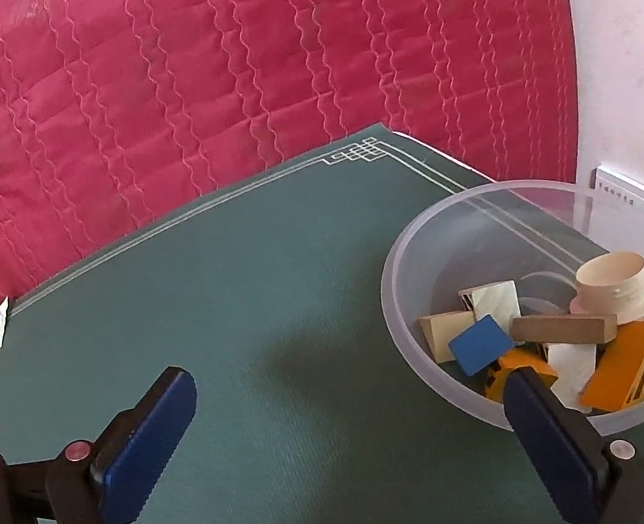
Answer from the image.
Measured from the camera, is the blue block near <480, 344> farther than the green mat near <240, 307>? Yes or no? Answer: no
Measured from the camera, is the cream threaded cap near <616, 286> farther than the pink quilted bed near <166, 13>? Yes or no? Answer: no
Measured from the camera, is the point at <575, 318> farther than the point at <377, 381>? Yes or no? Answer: no
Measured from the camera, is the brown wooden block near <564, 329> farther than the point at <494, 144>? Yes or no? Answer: no
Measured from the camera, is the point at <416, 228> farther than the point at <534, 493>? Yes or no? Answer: yes
